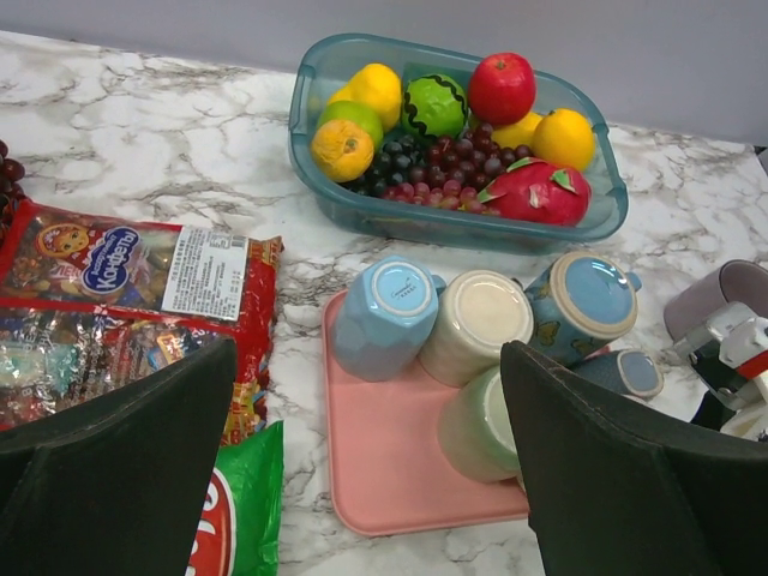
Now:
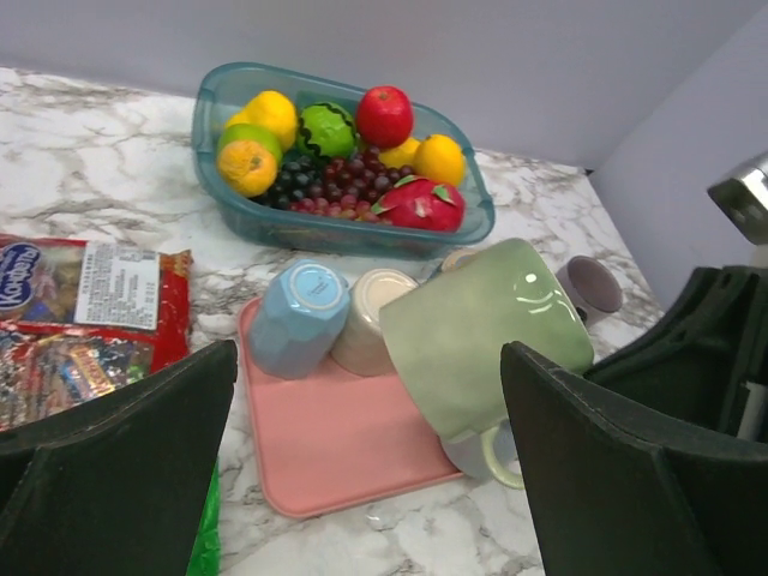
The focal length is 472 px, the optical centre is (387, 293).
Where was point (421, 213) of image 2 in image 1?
[535, 202]
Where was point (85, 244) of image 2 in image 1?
[180, 228]
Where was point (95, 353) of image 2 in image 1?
[179, 341]
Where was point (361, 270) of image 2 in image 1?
[462, 265]
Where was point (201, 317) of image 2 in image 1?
[287, 307]
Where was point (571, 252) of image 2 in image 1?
[726, 251]
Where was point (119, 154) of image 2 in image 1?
[223, 135]
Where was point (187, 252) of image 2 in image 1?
[277, 239]
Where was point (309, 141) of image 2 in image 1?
[414, 118]
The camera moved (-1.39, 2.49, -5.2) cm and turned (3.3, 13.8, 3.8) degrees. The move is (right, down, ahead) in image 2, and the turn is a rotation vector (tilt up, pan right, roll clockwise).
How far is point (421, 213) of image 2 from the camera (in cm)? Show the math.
Same point in image 1: (535, 202)
Lens distortion: small
Without the rotation = (535, 202) rotated by (-3.3, -13.8, -3.8) degrees = (411, 228)
Shift in y = 228 − 213 = 15 px
Pixels from centre = 228 − 293 = -65 px
Depth = (focal length × move down − pixels from centre × move ahead) / shift = (472 × 2.49 − (-65) × (-5.2)) / 15 = (1175.28 − 338) / 15 = 837.28 / 15 = 55.8 cm
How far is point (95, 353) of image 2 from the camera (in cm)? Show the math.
Same point in image 1: (179, 341)
Lens distortion: small
Without the rotation = (179, 341) rotated by (-3.3, -13.8, -3.8) degrees = (26, 399)
Shift in x = 26 − 95 = -69 px
Pixels from centre = 26 − 387 = -361 px
Depth = (focal length × move right − pixels from centre × move ahead) / shift = (472 × (-1.39) − (-361) × (-5.2)) / (-69) = (-656.08 − 1877.2) / (-69) = -2533.28 / (-69) = 36.7 cm
